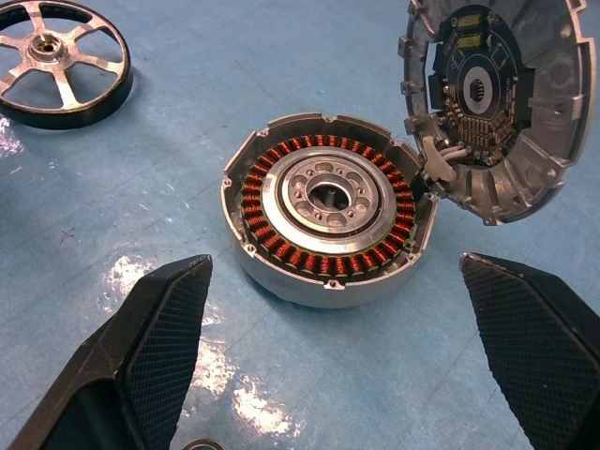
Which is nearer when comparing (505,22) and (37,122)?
(505,22)

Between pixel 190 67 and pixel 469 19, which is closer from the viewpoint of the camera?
pixel 469 19

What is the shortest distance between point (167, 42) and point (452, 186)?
234 millimetres

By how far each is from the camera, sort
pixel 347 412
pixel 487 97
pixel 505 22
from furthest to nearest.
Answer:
pixel 347 412, pixel 487 97, pixel 505 22

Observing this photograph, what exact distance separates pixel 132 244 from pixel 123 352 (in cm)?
13.4

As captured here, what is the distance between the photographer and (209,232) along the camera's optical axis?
191mm

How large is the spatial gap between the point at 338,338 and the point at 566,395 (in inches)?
4.30

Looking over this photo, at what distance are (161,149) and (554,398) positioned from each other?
0.698 ft

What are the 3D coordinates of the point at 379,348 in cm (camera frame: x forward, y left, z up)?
(16.8, -3.9, -5.6)

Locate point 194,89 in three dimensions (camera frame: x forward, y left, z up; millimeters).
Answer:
(254, 68, 93)

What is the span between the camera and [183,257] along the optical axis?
0.596 feet

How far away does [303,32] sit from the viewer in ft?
1.001

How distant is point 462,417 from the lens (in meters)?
0.155

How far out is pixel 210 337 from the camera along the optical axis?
0.539 feet

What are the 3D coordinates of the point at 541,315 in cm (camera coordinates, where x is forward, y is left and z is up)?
(6.9, -4.7, -1.7)

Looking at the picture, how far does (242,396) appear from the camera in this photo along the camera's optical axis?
152 mm

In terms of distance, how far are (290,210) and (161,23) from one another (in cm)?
21.9

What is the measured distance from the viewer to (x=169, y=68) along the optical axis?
0.261 metres

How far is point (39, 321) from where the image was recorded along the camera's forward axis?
15.8 centimetres

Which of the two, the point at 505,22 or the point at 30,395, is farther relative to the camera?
the point at 30,395

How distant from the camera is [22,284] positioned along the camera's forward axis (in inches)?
6.56

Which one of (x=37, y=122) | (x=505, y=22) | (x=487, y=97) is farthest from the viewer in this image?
(x=37, y=122)

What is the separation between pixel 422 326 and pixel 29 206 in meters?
0.207
